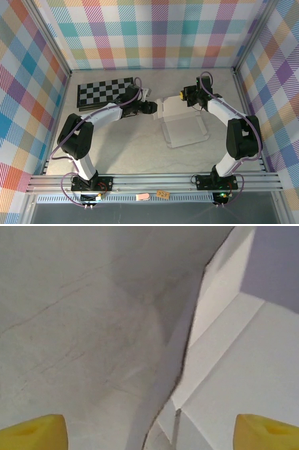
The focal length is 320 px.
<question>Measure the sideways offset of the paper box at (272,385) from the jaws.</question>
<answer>0.109 meters to the right.</answer>
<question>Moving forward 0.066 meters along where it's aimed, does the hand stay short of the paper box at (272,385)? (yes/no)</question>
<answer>yes</answer>
